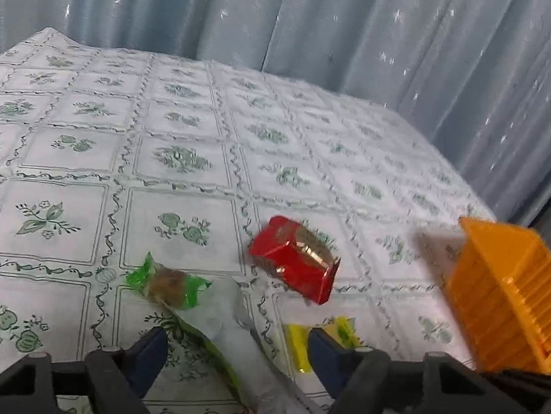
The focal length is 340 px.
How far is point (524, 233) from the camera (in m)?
0.298
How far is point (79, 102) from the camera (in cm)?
32.7
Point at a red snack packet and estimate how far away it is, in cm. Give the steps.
Location: (288, 249)
Endpoints: (262, 229), (332, 284)
Span in pixels = sqrt((332 - 262)^2 + (284 - 229)^2) = 89 px
Physical span ≈ 6.1 cm
Distance = focal length * physical span / span in pixels = 340 * 6.1 / 89 = 23.3 cm
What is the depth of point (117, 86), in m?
0.375
